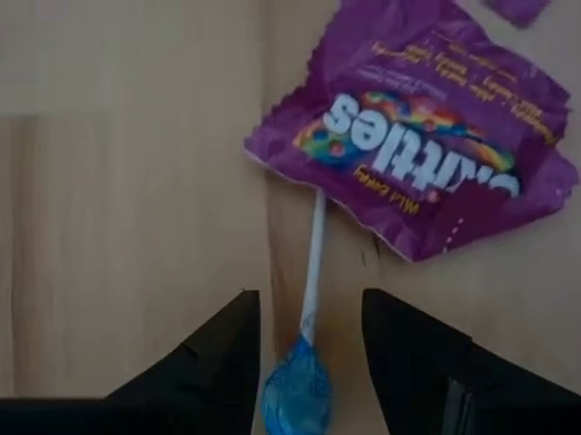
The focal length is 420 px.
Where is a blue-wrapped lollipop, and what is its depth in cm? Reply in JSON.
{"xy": [298, 394], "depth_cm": 10.9}
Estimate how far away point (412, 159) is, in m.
0.113
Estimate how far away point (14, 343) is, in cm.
12.4
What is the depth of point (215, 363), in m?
0.067
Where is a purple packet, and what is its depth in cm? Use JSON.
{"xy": [421, 130], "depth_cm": 11.3}
